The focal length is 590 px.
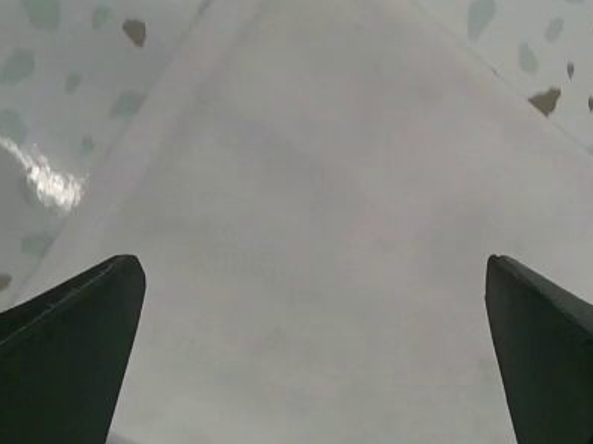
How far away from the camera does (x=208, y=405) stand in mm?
282

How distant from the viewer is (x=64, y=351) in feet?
0.367

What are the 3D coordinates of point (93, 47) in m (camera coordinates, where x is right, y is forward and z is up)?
(-0.081, 0.236, 0.070)

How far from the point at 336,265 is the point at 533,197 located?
0.322ft

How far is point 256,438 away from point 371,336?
73mm

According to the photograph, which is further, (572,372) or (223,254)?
(223,254)

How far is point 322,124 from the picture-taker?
0.252 m

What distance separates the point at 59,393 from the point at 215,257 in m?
0.153

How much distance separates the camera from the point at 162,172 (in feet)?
0.826

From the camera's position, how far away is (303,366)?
28.1 cm

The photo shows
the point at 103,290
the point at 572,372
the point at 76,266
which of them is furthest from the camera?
the point at 76,266

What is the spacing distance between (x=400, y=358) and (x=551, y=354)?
18.6 cm

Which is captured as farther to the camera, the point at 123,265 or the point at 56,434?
the point at 123,265

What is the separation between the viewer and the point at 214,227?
0.852 ft

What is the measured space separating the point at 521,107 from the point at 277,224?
12.2cm

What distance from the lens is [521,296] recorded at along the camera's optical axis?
119 mm

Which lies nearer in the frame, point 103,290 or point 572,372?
point 572,372

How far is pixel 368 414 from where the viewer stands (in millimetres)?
291

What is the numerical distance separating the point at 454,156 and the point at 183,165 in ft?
0.391

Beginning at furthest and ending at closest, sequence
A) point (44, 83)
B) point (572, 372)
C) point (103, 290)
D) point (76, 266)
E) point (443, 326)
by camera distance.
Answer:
point (443, 326)
point (76, 266)
point (44, 83)
point (103, 290)
point (572, 372)

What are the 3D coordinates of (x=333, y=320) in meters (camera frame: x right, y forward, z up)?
(0.017, 0.276, -0.045)

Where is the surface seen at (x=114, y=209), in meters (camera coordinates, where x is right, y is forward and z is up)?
(-0.076, 0.254, 0.006)

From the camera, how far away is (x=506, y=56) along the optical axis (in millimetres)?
251
